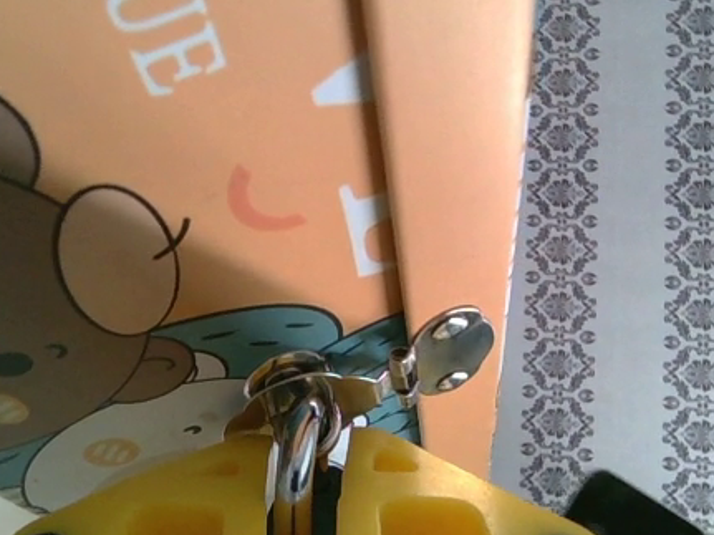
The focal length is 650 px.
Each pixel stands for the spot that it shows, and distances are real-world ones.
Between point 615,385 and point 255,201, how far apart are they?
0.694 meters

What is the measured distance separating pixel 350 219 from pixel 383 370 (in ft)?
0.101

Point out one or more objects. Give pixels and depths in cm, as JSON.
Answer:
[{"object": "box", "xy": [108, 77], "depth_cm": 5.1}]

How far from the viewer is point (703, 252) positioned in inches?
26.77

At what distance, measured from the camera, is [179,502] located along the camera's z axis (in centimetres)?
7.1

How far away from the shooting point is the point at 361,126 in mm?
61

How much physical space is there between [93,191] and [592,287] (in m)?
0.692

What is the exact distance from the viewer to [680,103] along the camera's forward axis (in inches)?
27.03

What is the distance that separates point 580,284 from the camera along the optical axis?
700mm

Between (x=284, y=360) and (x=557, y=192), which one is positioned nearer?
(x=284, y=360)

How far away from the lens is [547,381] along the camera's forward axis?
2.307ft

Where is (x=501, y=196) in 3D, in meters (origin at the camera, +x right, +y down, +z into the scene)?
(0.015, -0.008, 0.072)

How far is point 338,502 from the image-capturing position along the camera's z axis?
72mm

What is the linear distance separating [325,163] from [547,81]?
0.706m

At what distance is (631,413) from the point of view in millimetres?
688

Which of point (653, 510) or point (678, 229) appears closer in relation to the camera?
point (653, 510)

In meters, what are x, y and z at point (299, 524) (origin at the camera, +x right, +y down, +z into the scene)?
(-0.006, 0.027, 0.071)

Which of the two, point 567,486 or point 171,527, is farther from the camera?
point 567,486
